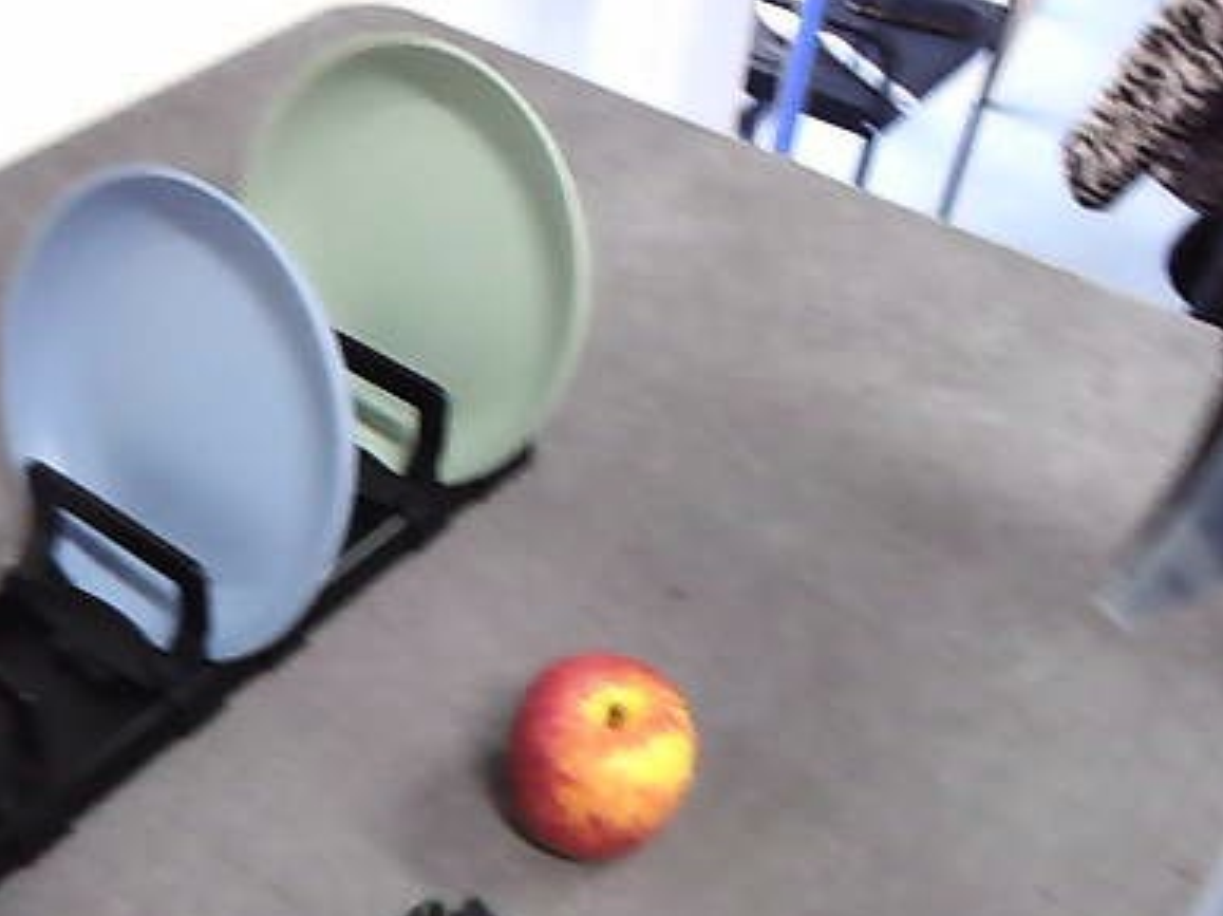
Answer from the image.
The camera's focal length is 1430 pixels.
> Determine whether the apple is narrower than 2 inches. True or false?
false
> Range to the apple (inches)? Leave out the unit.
20.7
